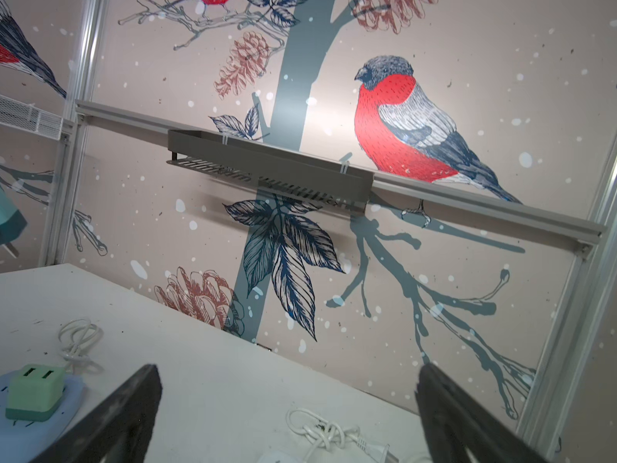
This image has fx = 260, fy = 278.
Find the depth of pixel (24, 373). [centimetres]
approx. 26.2 centimetres

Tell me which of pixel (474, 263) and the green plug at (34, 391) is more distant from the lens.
pixel (474, 263)

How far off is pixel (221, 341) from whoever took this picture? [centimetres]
approx. 56.9 centimetres

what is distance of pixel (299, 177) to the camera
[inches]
approx. 17.4 inches

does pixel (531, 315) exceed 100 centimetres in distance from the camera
no

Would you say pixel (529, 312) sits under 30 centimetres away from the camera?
no

